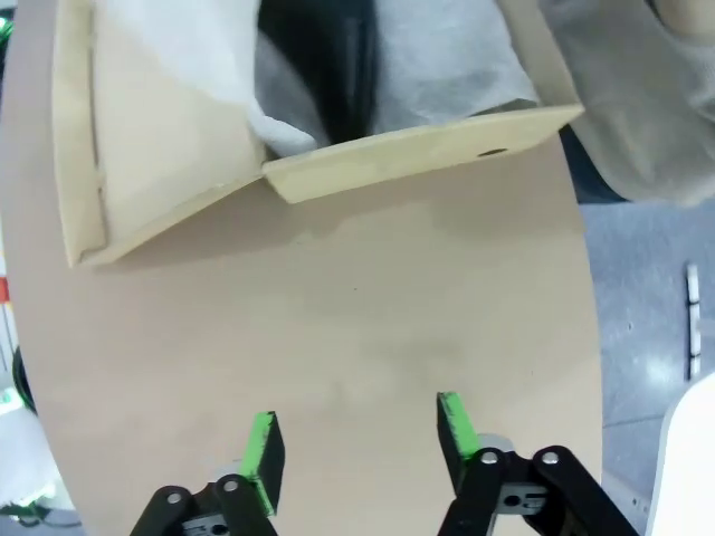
The distance between the camera and the spot at <67, 519> comes out to 0.453 metres.
The distance between the camera and the spot at <626, 362> comes out to 1.263 metres.
The distance between the camera and the spot at <608, 371> comes out to 1.261 metres.
The distance between the camera and the spot at <705, 285> comes out to 1.262 metres.
The distance between the camera and the spot at <288, 484> comes out to 0.339 metres.
The distance between the camera and the spot at <299, 485> comes out to 0.339 metres.
